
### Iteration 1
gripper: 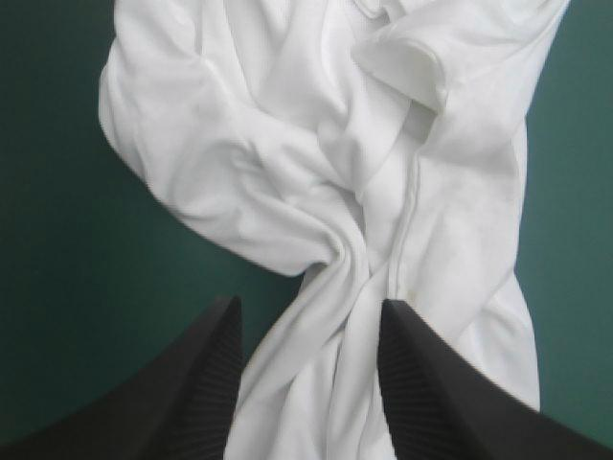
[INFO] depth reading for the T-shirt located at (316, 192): 24.1 cm.
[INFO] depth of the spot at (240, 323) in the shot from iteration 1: 11.7 cm.

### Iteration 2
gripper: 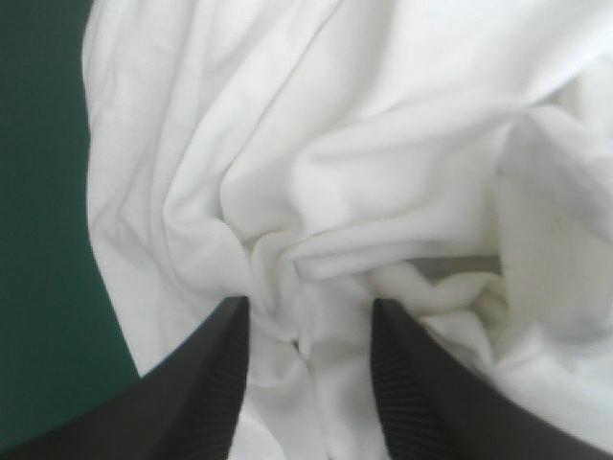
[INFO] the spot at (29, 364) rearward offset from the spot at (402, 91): 9.1 cm.
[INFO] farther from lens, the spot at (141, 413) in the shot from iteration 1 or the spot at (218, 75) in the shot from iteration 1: The spot at (218, 75) in the shot from iteration 1.
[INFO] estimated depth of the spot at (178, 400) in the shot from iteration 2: 7.4 cm.
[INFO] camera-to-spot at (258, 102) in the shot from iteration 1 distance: 24.5 cm.
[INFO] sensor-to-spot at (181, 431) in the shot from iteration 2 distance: 6.6 cm.
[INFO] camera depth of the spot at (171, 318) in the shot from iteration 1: 23.9 cm.
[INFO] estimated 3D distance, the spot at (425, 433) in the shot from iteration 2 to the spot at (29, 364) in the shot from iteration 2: 18.0 cm.
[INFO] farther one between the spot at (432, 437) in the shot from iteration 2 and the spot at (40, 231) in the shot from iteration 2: The spot at (40, 231) in the shot from iteration 2.
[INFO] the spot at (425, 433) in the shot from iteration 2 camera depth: 7.6 cm.
